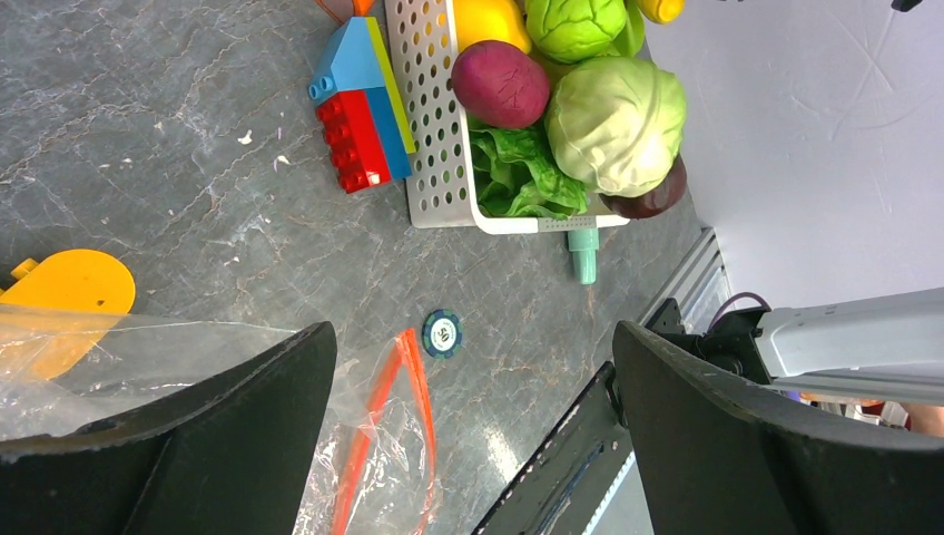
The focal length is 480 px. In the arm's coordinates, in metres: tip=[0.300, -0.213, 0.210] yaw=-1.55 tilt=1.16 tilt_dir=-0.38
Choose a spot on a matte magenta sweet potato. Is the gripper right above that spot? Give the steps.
Matte magenta sweet potato: at (501, 84)
Going straight down, the gripper lands at: (260, 332)
Offset right in the picture ≈ 0.085 m
Offset up in the picture ≈ 0.139 m
Picture right, in the arm's axes = (cos(yaw), sin(yaw)) = (cos(-1.55), sin(-1.55)) = (0.021, -1.000)
Picture up, in the arm's axes = (-sin(yaw), cos(yaw)) = (1.000, 0.021)
Move = offset right × picture right + offset up × picture up = 0.085 × (0.021, -1.000) + 0.139 × (1.000, 0.021) = (0.141, -0.082) m
New position = tip + move = (0.300, -0.213) + (0.141, -0.082) = (0.441, -0.295) m
Distance to move = √(0.141² + (-0.082)²) = 0.163 m
Lined up (within 0.02 m)? 0.163 ≥ 0.02, so no
